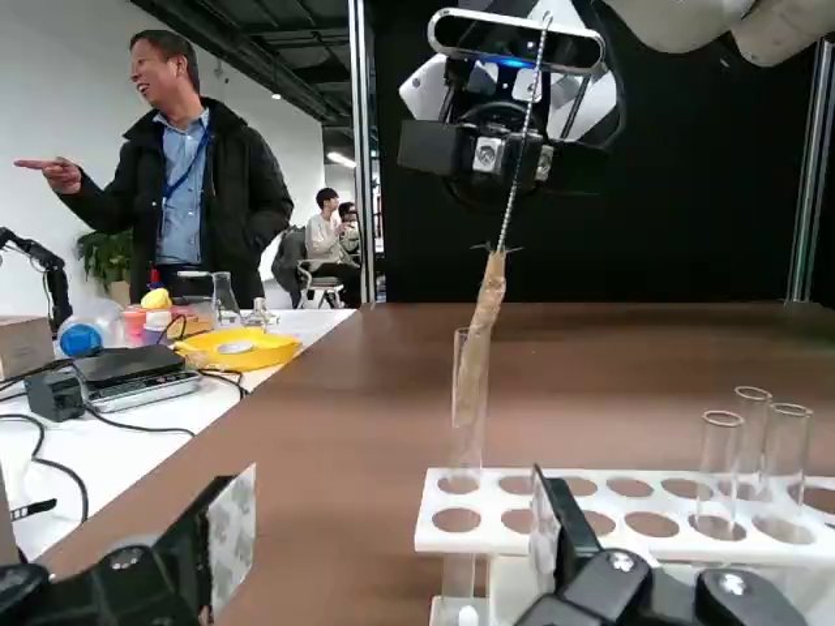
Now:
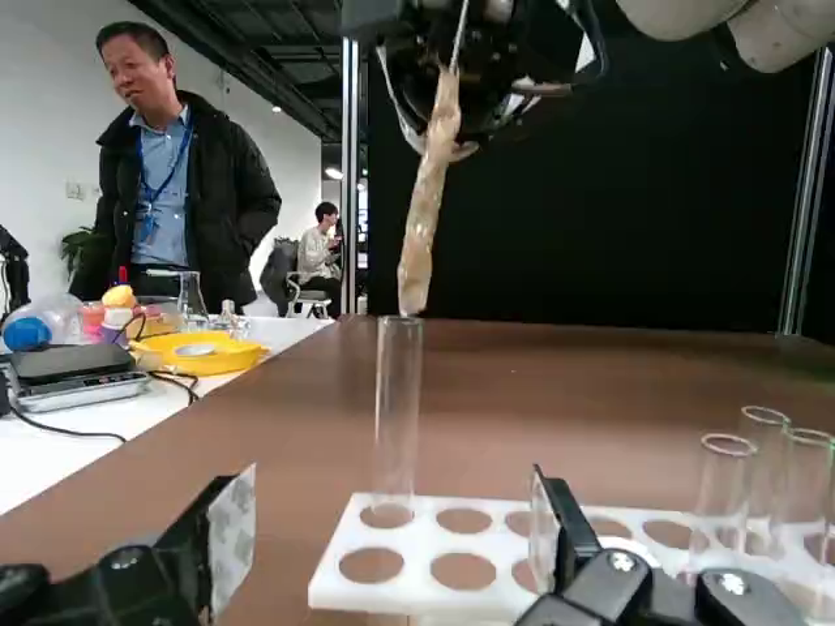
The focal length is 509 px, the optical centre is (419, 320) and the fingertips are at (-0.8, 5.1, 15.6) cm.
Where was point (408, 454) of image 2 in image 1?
[477, 438]
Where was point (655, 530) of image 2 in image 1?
[669, 485]
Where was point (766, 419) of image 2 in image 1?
[754, 396]
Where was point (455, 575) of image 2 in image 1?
[522, 524]
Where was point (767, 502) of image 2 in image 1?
[757, 460]
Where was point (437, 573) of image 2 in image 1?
[508, 523]
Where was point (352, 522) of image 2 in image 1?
[433, 490]
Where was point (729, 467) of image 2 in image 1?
[725, 435]
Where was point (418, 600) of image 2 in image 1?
[497, 542]
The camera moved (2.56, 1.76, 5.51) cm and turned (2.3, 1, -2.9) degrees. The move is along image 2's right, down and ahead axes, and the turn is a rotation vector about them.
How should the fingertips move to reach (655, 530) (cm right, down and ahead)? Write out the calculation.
In image 1: (669, 485)
Lens distortion: small, but the parallax is too slight for a reliable depth
Depth ≈ 20.5 cm
Right of the camera ≈ 9.6 cm
Down from the camera ≈ 8.6 cm
Offset = (right, down, depth) − fingertips = (9.6, 8.6, 20.5) − (-0.8, 5.1, 15.6) = (10.4, 3.5, 4.9) cm
If I closed now, would that point be between the fingertips? no
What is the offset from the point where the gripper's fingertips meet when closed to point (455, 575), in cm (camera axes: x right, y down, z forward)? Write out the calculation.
In image 1: (522, 524)
Lens distortion: small
With the camera's turn undone = (522, 524) rotated by (-2.3, -1, 2.9) degrees = (503, 552)
Shift in x = 503 − 455 = 48 px
Pixels from centre = 503 − 419 = 84 px
Depth = (focal length × move right − pixels from centre × move ahead) / shift = (509 × 2.56 − 84 × 5.51) / 48 = (1303.04 − 462.84) / 48 = 840.2 / 48 = 17.5 cm
Right of the camera = (x − centre x) × depth / focal length = (455 − 419) × 17.5 / 509 = 1.2 cm
Down from the camera = (y − centre y) × depth / focal length = (575 − 320) × 17.5 / 509 = 8.8 cm
Offset = (right, down, depth) − fingertips = (1.2, 8.8, 17.5) − (-0.8, 5.1, 15.6) = (2.0, 3.7, 1.9) cm
If I closed now, would that point be between the fingertips? no
